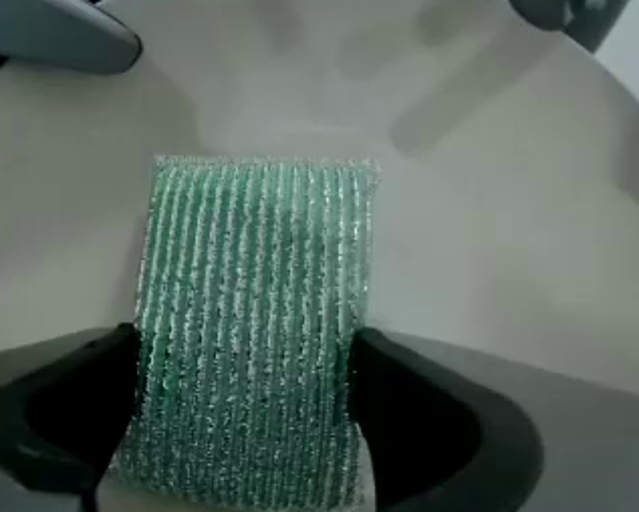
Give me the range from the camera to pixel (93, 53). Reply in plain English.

It's about 79 mm away.

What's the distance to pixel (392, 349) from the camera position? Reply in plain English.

Maybe 79 mm.

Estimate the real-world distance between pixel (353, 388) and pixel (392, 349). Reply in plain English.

My estimate is 19 mm.

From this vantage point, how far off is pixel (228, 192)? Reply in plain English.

I'd estimate 90 mm.

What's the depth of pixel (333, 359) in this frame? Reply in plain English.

Around 88 mm.

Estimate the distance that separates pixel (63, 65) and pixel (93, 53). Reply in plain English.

It's about 13 mm.

